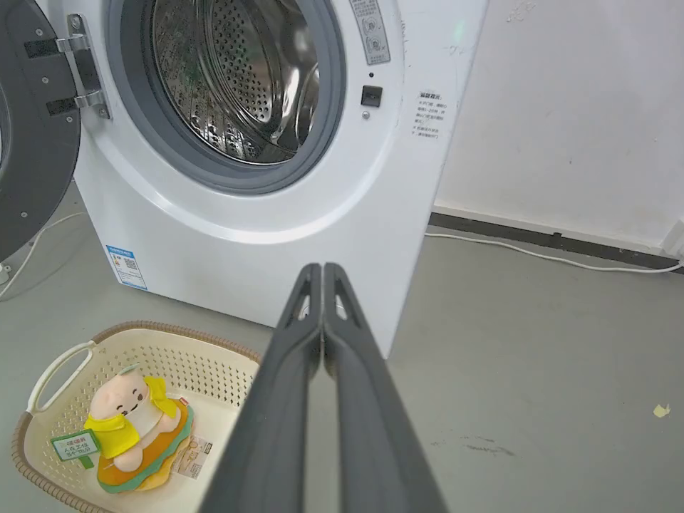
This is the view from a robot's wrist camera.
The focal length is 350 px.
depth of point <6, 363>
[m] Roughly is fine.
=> 0.60 m
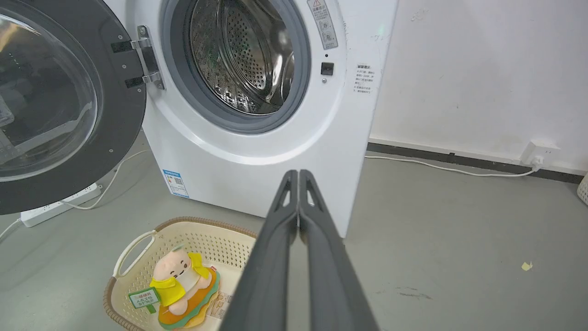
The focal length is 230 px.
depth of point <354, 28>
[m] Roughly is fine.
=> 0.35 m
